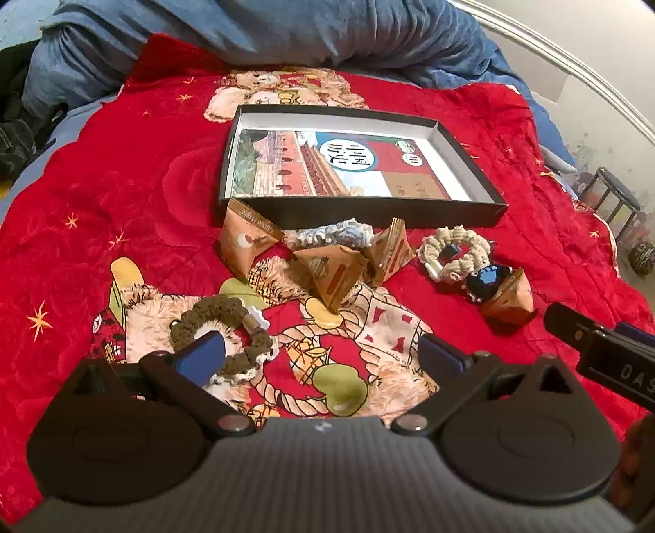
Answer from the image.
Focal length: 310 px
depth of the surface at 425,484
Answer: 4.1 centimeters
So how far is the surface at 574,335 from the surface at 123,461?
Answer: 20.0 centimeters
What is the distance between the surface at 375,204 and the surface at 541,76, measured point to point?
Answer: 131.6 centimeters
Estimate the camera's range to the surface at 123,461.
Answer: 4.0 centimeters
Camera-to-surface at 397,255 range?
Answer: 26.2 centimeters
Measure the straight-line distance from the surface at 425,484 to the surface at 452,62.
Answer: 94.4 centimeters
